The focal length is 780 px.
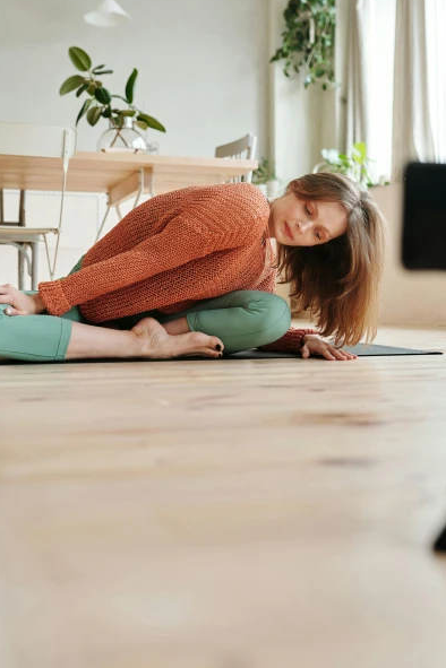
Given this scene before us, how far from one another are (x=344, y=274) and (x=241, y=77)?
411 cm

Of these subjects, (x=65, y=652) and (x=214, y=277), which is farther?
(x=214, y=277)

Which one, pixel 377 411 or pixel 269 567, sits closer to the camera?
pixel 269 567

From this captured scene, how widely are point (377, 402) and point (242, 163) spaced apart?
77.3 inches

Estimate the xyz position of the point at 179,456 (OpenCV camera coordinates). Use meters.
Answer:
(-0.04, 0.12, 0.74)

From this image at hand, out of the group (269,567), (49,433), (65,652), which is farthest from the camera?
(49,433)

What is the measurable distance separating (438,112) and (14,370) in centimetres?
337

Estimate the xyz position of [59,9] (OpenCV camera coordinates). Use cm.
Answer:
(-109, -217, 511)

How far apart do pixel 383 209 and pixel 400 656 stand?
13.4 ft

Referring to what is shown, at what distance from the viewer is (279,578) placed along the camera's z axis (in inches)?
16.8

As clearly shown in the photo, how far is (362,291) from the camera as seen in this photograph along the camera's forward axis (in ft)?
5.52

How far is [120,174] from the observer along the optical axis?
10.4 ft

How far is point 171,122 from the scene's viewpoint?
5.35 m

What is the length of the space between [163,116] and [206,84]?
398 mm

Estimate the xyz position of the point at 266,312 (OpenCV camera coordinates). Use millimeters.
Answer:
(100, -50, 1780)

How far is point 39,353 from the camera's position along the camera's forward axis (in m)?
1.67

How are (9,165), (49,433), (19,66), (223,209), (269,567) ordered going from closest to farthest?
(269,567) < (49,433) < (223,209) < (9,165) < (19,66)

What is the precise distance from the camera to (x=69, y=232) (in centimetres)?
468

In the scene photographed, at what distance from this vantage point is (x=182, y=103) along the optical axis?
5361mm

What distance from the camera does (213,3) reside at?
17.7 ft

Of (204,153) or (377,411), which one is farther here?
(204,153)

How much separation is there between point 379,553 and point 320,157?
5243 millimetres

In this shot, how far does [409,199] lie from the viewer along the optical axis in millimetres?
448
